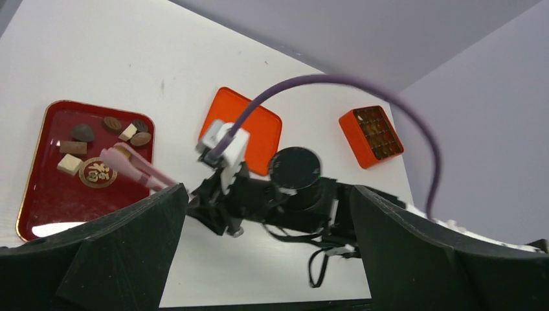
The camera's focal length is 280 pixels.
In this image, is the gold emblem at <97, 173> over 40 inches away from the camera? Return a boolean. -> False
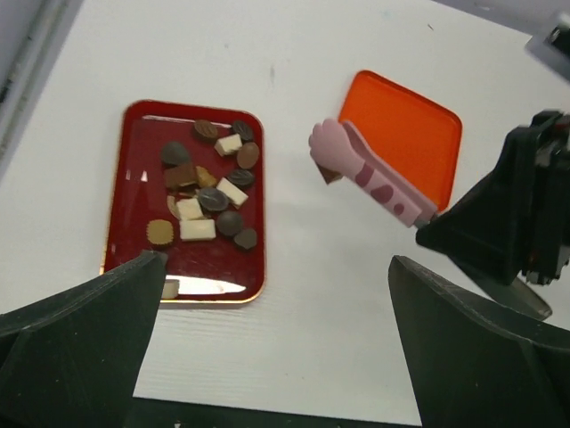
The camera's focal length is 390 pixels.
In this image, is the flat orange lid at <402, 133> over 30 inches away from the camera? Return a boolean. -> False
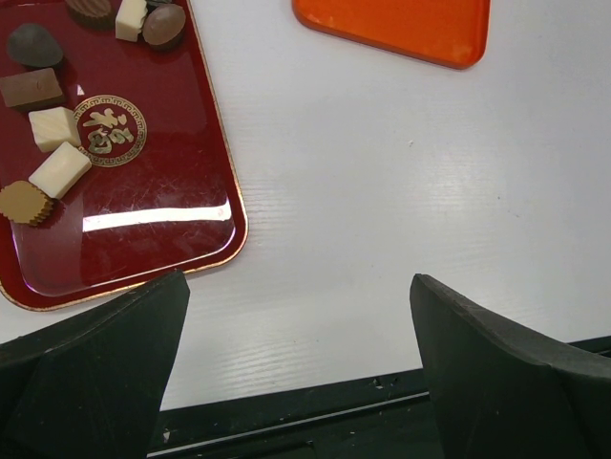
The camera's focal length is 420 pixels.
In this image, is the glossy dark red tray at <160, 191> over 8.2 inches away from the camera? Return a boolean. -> True
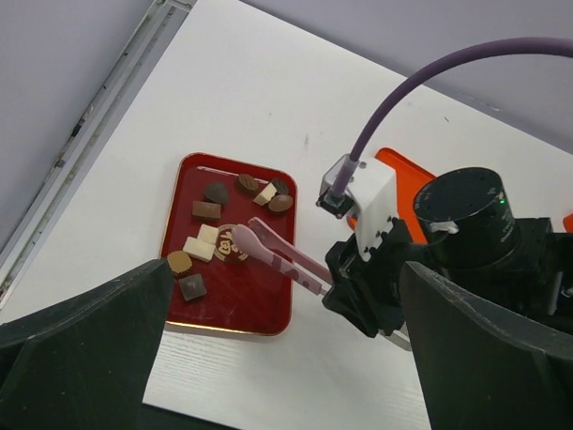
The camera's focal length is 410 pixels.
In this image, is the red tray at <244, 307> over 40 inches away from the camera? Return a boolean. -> False
